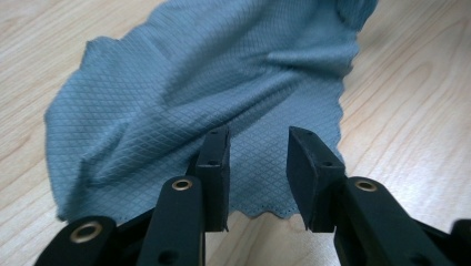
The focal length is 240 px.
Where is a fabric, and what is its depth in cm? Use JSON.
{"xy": [238, 63], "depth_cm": 13.1}
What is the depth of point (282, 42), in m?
0.138
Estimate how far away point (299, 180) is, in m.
0.083
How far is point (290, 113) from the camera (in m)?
0.128
